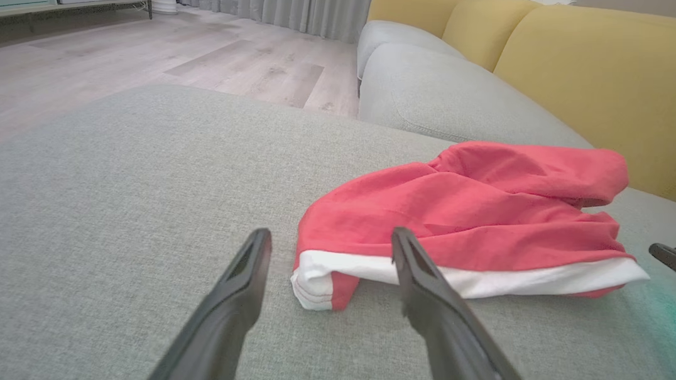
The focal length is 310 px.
Farther one, the spot at column 151, row 331 or the spot at column 144, row 49?
=> the spot at column 144, row 49
Which one's nearer, the spot at column 539, row 361 or the spot at column 557, row 255?
=> the spot at column 539, row 361
Is the spot at column 590, row 195 nearer to the camera than the spot at column 422, row 259, or the other way round?
=> the spot at column 422, row 259
In this picture, how far from the camera is the spot at column 198, row 232? Roughly is fine. Say it as you would aloud.
=> twenty-one centimetres
